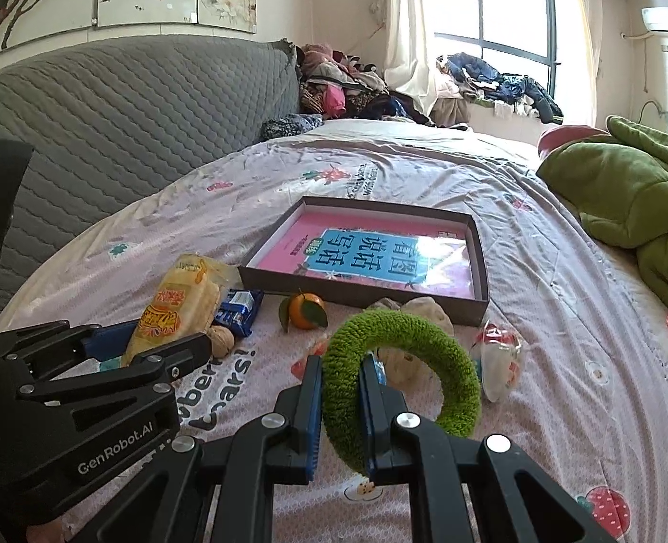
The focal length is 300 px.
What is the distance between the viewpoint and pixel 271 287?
348mm

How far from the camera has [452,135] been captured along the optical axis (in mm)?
1234

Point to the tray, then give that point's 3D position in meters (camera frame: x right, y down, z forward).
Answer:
[366,293], at (0.035, 0.024, 0.312)

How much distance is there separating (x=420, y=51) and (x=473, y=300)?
8.238 feet

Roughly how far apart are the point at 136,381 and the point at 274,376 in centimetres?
16.7

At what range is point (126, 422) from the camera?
64 millimetres

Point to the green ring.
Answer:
(404, 375)

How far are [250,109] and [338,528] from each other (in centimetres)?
144.6

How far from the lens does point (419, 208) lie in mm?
466

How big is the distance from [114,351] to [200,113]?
1075 mm

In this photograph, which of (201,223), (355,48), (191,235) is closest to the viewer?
(191,235)

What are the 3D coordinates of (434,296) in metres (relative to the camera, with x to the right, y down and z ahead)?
(0.103, 0.025, 0.289)

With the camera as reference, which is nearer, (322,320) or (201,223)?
(322,320)

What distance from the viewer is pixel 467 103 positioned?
216.9cm

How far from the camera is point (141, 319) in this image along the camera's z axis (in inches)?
5.72

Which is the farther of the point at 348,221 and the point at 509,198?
the point at 509,198

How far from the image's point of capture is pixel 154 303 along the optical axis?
15.2 centimetres

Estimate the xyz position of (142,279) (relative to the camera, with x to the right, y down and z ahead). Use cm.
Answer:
(-28.6, 0.9, 37.3)

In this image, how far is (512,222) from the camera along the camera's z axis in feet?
1.548
